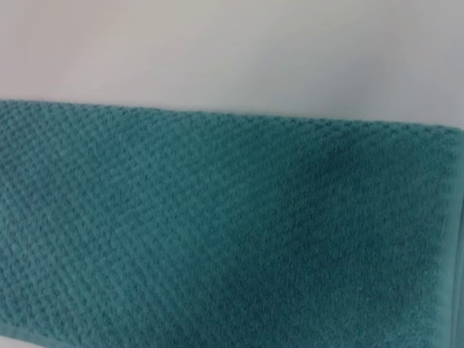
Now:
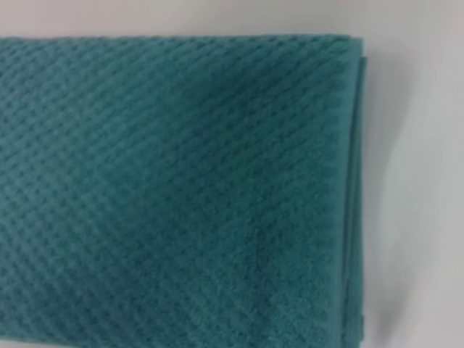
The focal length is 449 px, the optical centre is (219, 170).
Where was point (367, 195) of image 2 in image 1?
out of view
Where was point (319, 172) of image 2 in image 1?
[428, 251]
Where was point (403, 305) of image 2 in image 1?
out of view
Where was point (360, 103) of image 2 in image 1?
out of view
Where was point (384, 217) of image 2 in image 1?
out of view
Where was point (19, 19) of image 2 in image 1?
[168, 97]
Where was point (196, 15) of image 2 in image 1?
[319, 102]
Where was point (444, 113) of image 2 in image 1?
out of view
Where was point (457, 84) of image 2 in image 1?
out of view
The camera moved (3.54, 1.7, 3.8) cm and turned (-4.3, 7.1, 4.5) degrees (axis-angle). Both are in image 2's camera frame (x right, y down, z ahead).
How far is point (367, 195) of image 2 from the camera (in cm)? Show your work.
In image 1: out of view, so can't triangulate
Depth by eye ≈ 24.0 cm
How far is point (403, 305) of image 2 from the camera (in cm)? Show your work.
In image 1: out of view, so can't triangulate
Depth by eye ≈ 23.9 cm
